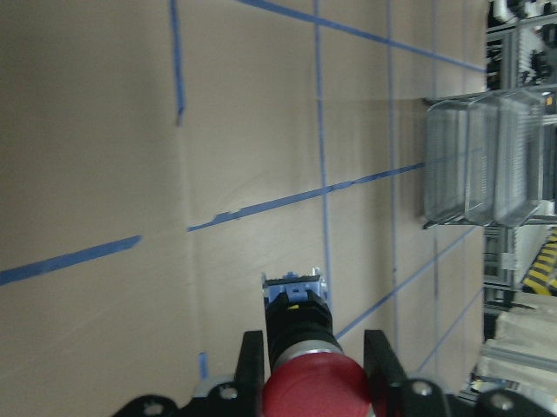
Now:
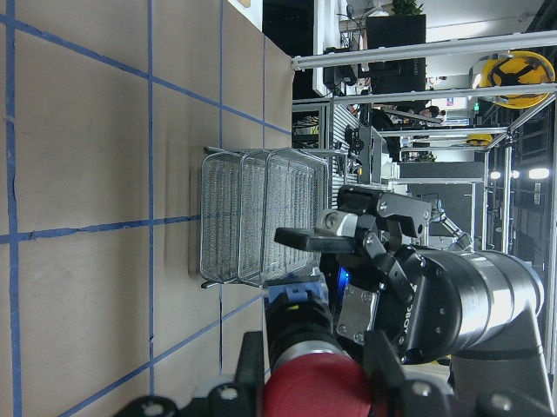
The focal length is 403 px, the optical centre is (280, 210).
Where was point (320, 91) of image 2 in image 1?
[502, 17]
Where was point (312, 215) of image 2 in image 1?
[526, 155]
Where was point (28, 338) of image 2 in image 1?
[333, 265]
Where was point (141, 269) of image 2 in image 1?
[387, 213]
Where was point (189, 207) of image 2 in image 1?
[415, 155]
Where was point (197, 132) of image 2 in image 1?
[418, 85]
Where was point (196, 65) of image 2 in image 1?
[416, 20]
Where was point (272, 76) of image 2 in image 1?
[471, 13]
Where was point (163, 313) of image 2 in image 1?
[401, 250]
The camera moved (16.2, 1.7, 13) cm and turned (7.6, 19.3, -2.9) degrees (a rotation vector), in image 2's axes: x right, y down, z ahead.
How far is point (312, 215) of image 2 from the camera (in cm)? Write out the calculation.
Same point in image 1: (526, 155)
Lens distortion: small
Corrected for the turn = (526, 155) rotated by (-7.6, -19.3, 2.9) degrees = (366, 220)
Parallax in x = 366 - 312 = 54 px
Pixels from centre = 366 - 280 = 86 px
Depth = (focal length × move right - pixels from centre × move ahead) / parallax = (403 × 16.2 - 86 × 13) / 54 = (6528.6 - 1118) / 54 = 5410.6 / 54 = 100.2 cm
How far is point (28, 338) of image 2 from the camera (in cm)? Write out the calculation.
Same point in image 1: (333, 265)
Lens distortion: small
Corrected for the turn = (333, 265) rotated by (-7.6, -19.3, 2.9) degrees = (191, 322)
Parallax in x = 191 - 28 = 163 px
Pixels from centre = 191 - 280 = -89 px
Depth = (focal length × move right - pixels from centre × move ahead) / parallax = (403 × 16.2 - (-89) × 13) / 163 = (6528.6 - (-1157)) / 163 = 7685.6 / 163 = 47.2 cm
